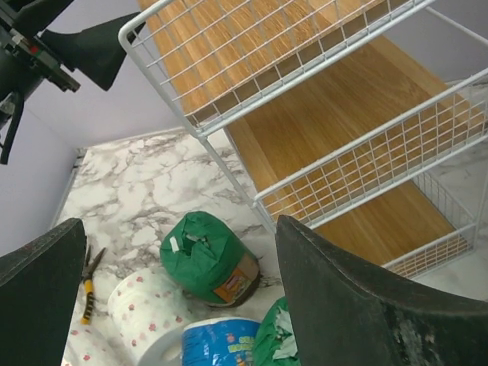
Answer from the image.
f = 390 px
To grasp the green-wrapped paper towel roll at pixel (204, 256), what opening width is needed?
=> 0.097 metres
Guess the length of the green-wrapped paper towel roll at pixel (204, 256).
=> 0.143 metres
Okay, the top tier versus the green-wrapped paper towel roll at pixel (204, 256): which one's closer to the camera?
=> the top tier
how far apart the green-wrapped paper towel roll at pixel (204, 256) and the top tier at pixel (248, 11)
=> 0.338 metres
